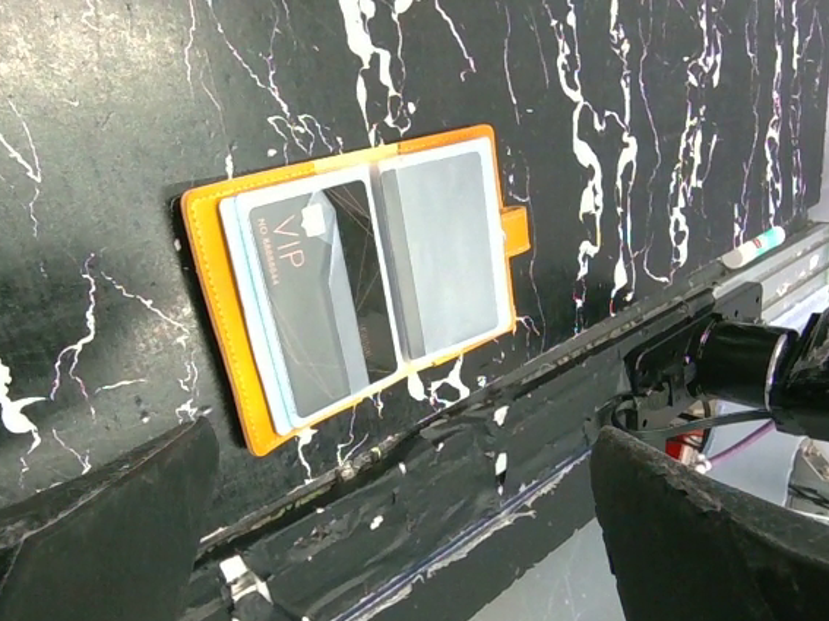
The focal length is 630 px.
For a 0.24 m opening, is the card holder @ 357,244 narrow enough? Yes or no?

yes

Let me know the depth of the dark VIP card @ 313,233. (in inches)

9.5 in

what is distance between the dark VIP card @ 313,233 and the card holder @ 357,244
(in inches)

0.8 in

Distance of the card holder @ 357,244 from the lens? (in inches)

10.1 in

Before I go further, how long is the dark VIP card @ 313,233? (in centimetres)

8.3 cm

